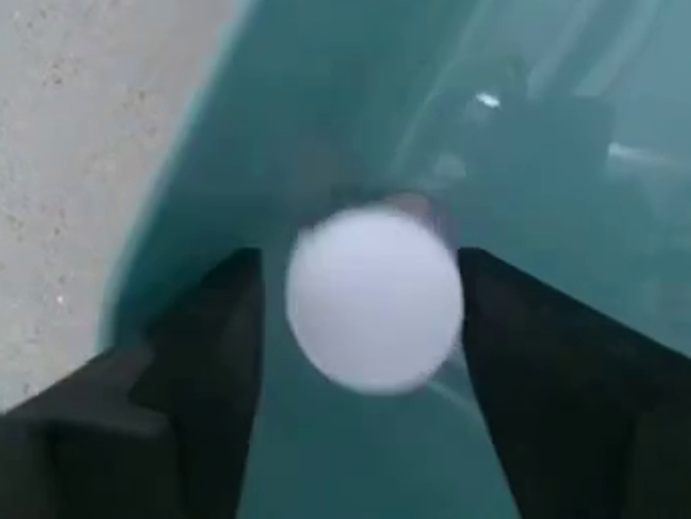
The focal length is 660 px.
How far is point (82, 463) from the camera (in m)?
0.041
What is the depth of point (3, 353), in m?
0.192
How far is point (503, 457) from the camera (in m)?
0.088
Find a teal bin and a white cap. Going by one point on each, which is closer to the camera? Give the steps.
Teal bin: pixel (584, 29), depth ≈ 14.0 cm
White cap: pixel (371, 280), depth ≈ 9.8 cm
Depths: 9.8 < 14.0
Closer to the camera: white cap
